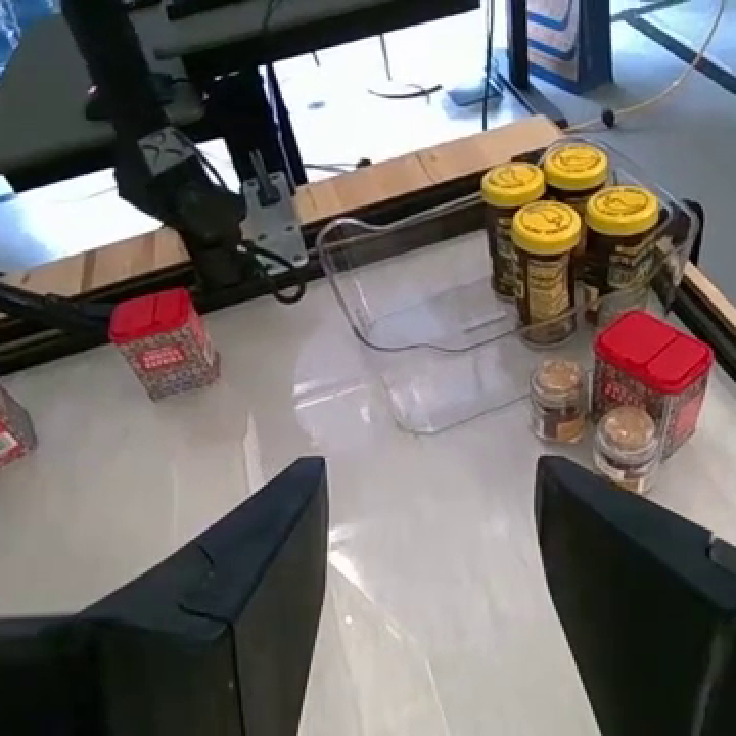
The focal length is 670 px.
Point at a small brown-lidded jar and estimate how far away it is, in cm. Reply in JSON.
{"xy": [557, 377], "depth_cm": 45.5}
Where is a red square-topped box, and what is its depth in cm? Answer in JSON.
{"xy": [156, 328], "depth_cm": 54.2}
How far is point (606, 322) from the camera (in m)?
0.51
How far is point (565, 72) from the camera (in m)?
2.57
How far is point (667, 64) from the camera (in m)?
2.61
